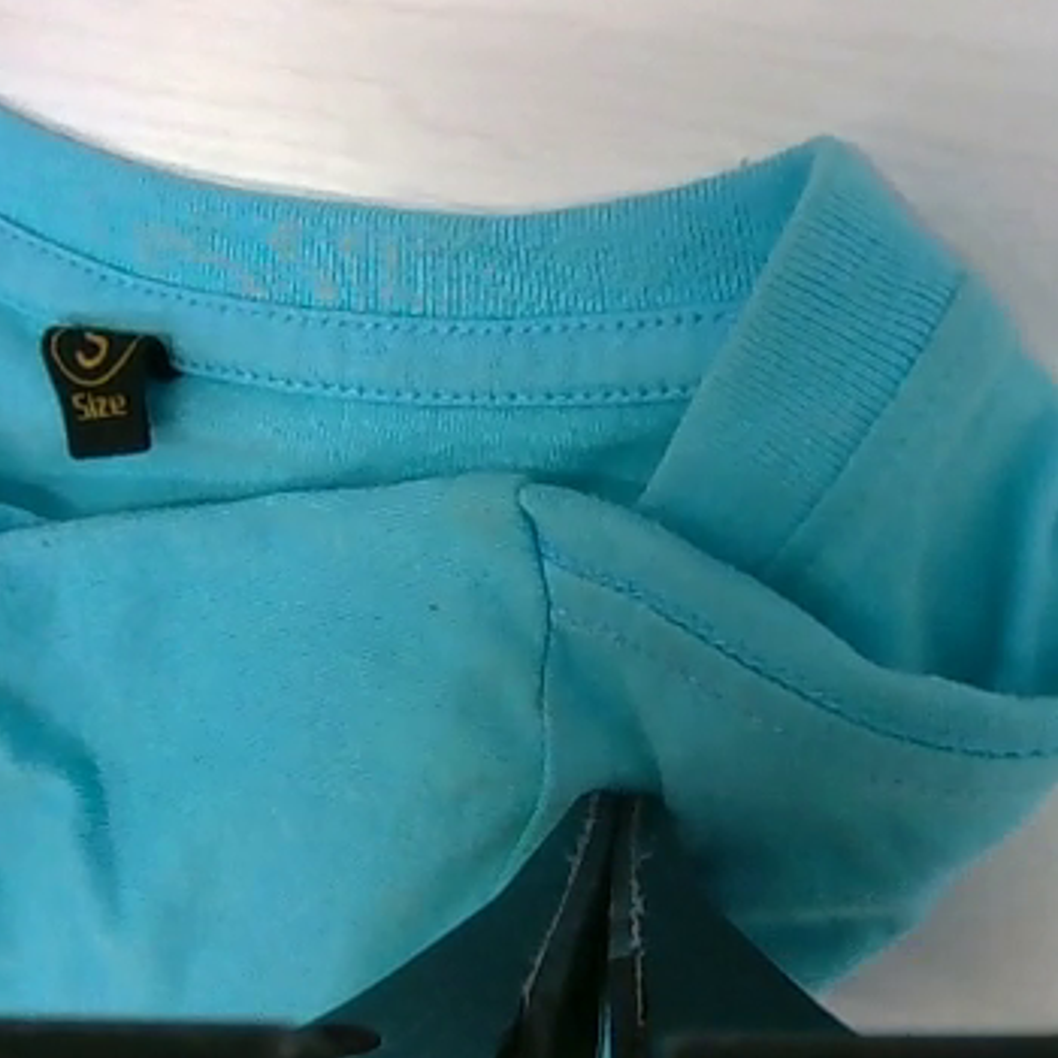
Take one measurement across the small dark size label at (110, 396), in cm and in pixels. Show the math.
Physical size ≈ 1.5 cm
Edge pixels: (110, 331), (110, 454)
Size in pixels = 454 - 331 = 123 px
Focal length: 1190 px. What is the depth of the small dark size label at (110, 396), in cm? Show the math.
Distance = focal length · physical size / size in pixels = 1190 · 1.5 / 123 = 14.5 cm
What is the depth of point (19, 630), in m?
0.152
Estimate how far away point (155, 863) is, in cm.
15.7
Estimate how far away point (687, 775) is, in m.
0.135
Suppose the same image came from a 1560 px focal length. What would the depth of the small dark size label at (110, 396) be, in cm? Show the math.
Distance = focal length · physical size / size in pixels = 1560 · 1.5 / 123 = 19.0 cm
